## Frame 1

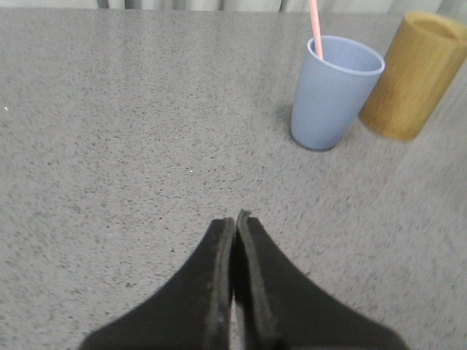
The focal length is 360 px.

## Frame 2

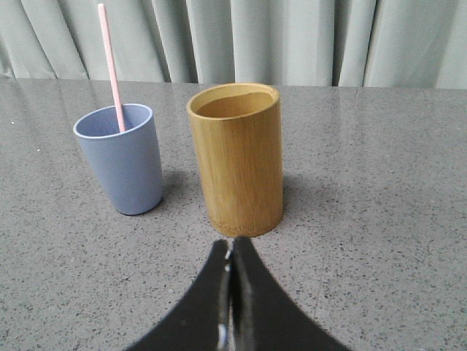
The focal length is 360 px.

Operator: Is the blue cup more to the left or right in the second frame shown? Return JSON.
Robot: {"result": "left"}
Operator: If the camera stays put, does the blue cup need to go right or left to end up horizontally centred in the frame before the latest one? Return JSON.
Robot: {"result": "left"}
